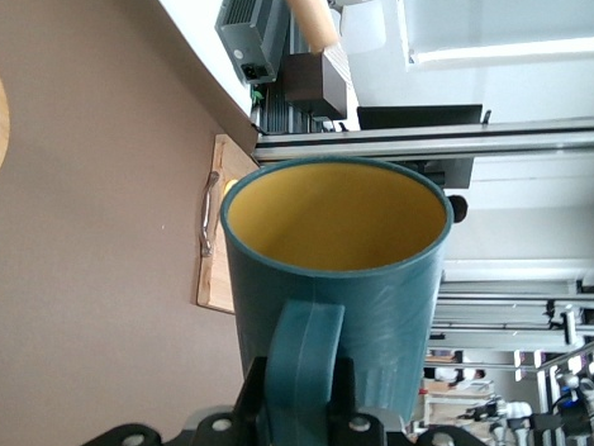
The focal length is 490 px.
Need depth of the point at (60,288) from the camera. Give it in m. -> 0.412 m.
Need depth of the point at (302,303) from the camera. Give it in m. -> 0.141 m.
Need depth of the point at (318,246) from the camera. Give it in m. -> 0.207 m.
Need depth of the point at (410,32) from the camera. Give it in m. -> 2.734 m.
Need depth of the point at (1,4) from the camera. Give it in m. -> 0.358 m.
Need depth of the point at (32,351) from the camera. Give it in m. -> 0.386 m.
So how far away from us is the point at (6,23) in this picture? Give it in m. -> 0.361 m.
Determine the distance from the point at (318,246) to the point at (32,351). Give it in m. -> 0.287 m.
